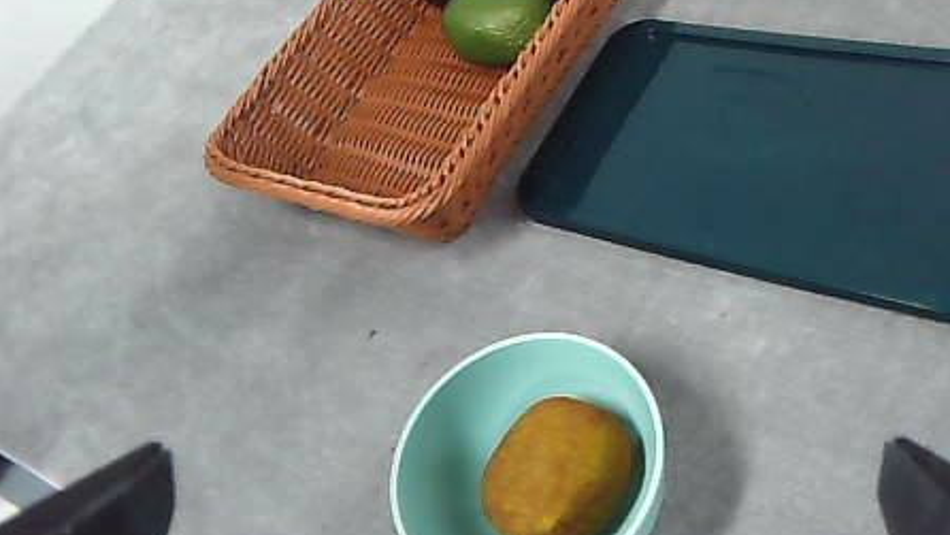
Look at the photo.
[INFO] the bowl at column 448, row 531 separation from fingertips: 31.1 cm.
